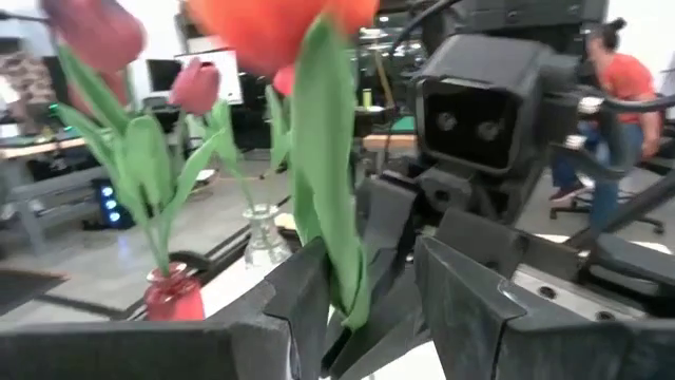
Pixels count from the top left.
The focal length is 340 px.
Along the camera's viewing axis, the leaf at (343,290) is 99 mm out.
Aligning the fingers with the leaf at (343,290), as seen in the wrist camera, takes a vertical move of 5 mm down.
